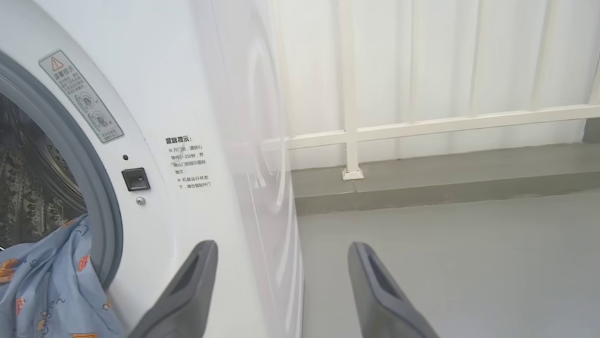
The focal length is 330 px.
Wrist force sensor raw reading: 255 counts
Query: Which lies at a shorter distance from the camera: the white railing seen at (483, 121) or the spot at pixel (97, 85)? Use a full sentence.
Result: Weighing the white railing seen at (483, 121) against the spot at pixel (97, 85) for camera distance, the nearer is the spot at pixel (97, 85).
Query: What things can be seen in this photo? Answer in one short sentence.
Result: There is a white front-loading washing machine, a blue patterned cloth, a white railing, a grey floor and two gripper fingers.
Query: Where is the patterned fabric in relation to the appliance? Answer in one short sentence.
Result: It is in the round opening of the appliance, partly hanging out.
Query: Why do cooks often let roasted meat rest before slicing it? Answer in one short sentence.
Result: Resting helps the meat keep more of its juices when it is cut.
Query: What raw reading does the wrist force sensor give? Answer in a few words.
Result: 255 counts
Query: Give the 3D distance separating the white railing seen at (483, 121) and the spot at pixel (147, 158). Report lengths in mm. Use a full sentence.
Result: The vector from the white railing seen at (483, 121) to the spot at pixel (147, 158) has a length of 992 millimetres.
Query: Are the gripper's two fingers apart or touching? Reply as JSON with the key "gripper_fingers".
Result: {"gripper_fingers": "apart"}
